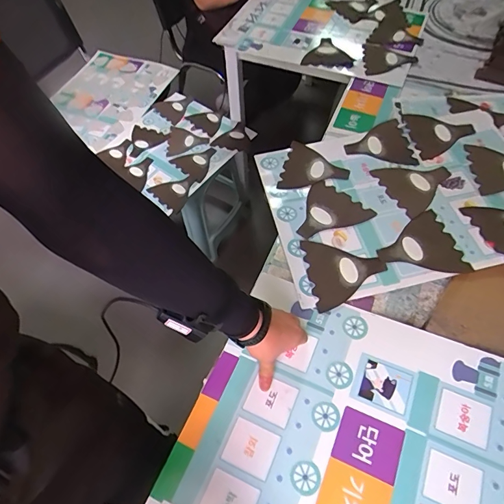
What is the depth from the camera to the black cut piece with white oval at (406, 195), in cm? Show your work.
Edge pixels: (370, 174), (450, 174)
Actual size across the line of sight ≈ 16.0 cm
Size in pixels = 450 − 370 = 80 px
Focal length ≈ 380 px
Depth = focal length × actual size ÷ size in pixels = 380 × 16.0 ÷ 80 = 76.0 cm
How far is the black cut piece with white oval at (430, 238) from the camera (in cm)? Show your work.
Edge pixels: (376, 253), (463, 253)
Actual size across the line of sight ≈ 15.3 cm
Size in pixels = 463 − 376 = 87 px
Depth = focal length × actual size ÷ size in pixels = 380 × 15.3 ÷ 87 = 66.8 cm
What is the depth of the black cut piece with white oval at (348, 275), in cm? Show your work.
Edge pixels: (306, 270), (386, 269)
Actual size across the line of sight ≈ 13.9 cm
Size in pixels = √((386 − 306)² + (270 − 269)²) = 80 px
Depth = focal length × actual size ÷ size in pixels = 380 × 13.9 ÷ 80 = 66.0 cm
